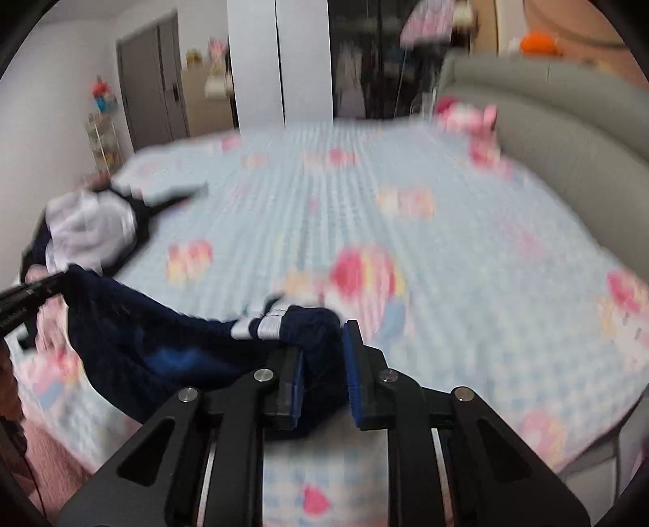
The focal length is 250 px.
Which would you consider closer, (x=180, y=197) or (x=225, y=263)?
(x=225, y=263)

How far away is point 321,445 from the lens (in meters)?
0.20

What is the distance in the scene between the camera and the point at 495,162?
1.779 ft

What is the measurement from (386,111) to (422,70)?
0.51 meters

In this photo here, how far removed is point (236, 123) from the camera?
1.76 metres

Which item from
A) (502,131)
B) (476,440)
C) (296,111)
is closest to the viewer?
(476,440)

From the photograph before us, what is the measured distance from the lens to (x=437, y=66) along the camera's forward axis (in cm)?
137.7

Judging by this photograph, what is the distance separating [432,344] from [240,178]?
775 millimetres

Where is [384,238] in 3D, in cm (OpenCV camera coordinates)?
(12.3, -5.3, 48.5)

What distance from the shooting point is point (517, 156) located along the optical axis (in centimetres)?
54.5

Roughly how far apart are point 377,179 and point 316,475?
2.293 ft

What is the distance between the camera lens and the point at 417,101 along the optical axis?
1615 mm

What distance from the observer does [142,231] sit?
0.48 meters

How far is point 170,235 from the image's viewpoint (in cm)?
53.5

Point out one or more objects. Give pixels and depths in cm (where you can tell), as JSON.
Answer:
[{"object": "grey padded headboard", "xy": [548, 133]}, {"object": "light blue checked blanket", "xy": [365, 203], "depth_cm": 59.3}, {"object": "navy garment", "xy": [170, 345]}]

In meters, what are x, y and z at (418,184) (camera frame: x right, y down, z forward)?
(0.254, -0.215, 0.605)

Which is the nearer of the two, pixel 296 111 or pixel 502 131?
pixel 502 131

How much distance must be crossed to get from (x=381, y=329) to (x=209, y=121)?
7.180 feet
